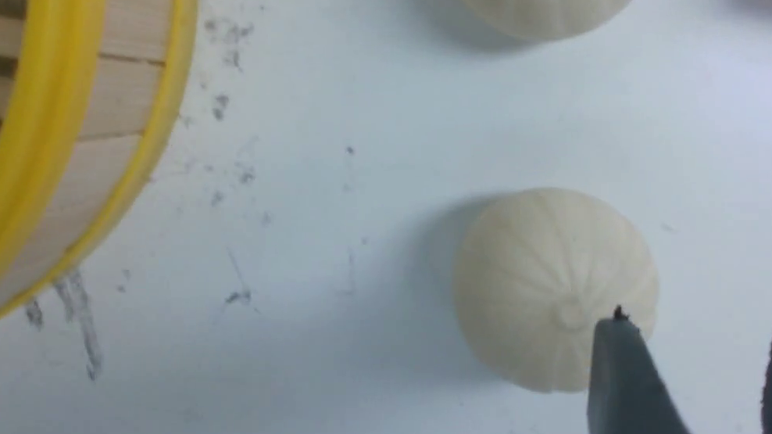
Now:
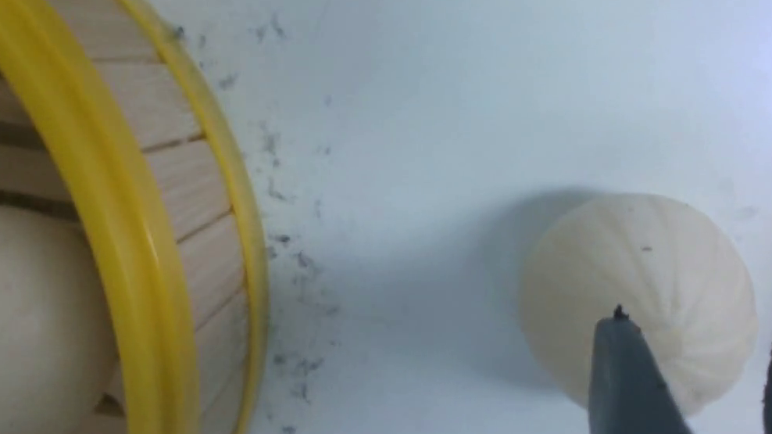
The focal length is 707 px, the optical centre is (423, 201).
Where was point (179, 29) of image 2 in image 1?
out of view
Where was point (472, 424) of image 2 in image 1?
[400, 87]
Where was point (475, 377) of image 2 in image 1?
[402, 38]
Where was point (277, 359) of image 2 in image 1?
[209, 24]
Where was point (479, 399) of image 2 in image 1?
[406, 61]
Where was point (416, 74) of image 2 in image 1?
out of view
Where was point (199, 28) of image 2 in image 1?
out of view
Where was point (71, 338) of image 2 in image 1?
out of view
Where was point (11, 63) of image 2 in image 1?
out of view
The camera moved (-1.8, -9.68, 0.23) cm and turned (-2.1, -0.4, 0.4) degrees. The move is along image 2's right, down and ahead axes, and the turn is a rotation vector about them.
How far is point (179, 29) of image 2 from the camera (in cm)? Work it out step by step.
Same point in image 1: out of view, so can't triangulate
Estimated depth: about 18.0 cm
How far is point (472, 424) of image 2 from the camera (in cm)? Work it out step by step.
Same point in image 1: (400, 87)
Lens distortion: small
Corrected for the turn = (400, 87) rotated by (2.1, 0.4, -0.4) degrees = (404, 60)
Shift in y = 60 - 424 = -364 px
Pixels from centre = 60 - 201 = -141 px
Depth = (focal length * move down - pixels from centre * move ahead) / shift = (707 * (-9.68) - (-141) * 0.23) / (-364) = (-6843.76 - (-32.43)) / (-364) = -6811.33 / (-364) = 18.7 cm
